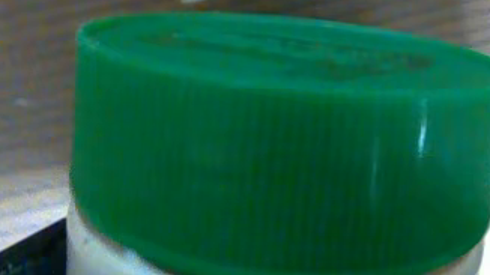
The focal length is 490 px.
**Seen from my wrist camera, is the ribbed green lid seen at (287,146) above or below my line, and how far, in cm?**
3.4 centimeters up.

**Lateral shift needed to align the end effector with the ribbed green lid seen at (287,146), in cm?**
0.3 centimeters to the left.

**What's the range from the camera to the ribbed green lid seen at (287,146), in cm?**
Approx. 6.5 centimeters.

